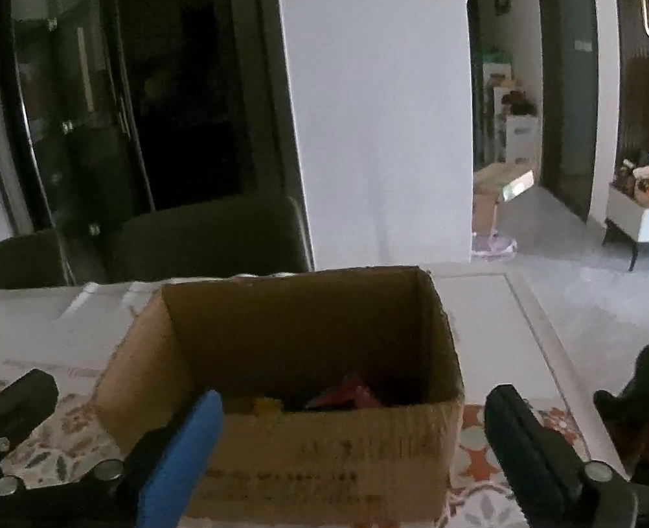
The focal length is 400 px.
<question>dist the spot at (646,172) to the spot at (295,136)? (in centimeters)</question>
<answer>183.6 centimeters</answer>
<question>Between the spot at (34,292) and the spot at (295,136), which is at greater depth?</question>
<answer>the spot at (295,136)</answer>
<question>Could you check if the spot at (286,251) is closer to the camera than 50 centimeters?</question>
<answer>no</answer>
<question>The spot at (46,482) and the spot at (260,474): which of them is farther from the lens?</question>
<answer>the spot at (46,482)</answer>
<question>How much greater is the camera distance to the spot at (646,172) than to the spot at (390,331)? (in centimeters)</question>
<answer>124.9 centimeters</answer>
